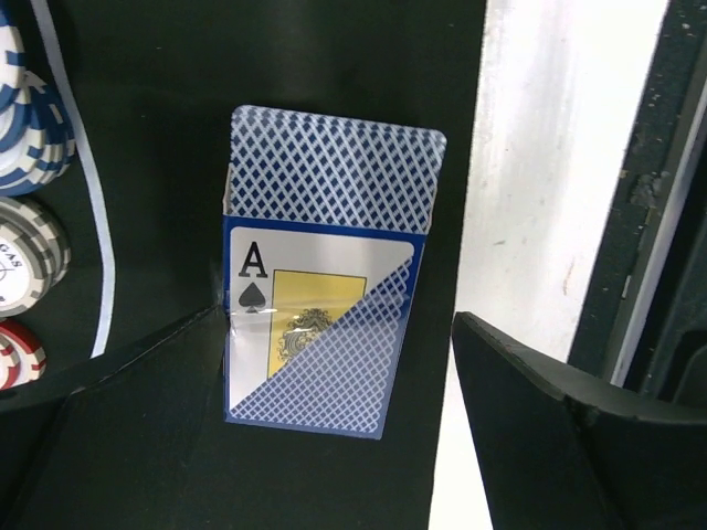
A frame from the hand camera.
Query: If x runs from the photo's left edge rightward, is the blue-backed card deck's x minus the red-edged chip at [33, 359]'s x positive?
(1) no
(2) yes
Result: 2
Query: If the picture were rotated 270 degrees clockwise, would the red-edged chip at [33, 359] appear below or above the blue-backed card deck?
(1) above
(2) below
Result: 2
